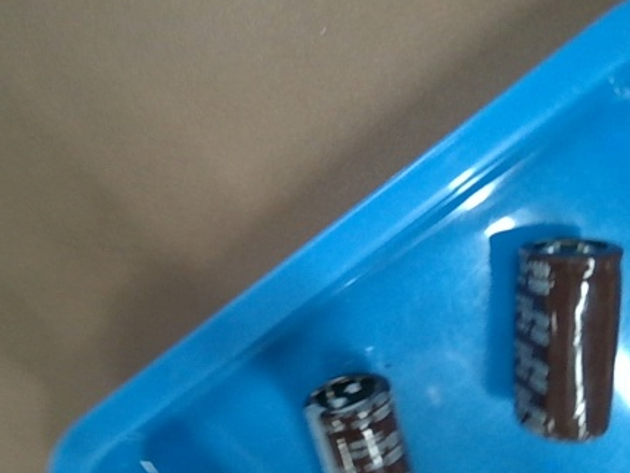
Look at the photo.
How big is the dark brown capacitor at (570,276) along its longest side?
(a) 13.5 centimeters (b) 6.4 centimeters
b
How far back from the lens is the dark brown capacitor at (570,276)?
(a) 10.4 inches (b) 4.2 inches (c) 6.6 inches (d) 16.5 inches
c
